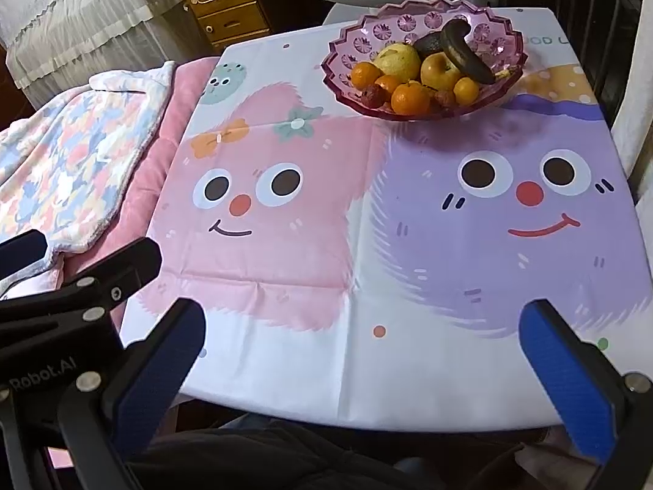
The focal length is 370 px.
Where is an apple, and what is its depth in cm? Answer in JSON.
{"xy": [440, 73], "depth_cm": 45.4}
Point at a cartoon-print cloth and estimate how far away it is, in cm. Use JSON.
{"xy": [362, 263], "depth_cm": 40.2}
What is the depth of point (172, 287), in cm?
44.0
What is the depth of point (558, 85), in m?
0.47
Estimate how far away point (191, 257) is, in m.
0.46
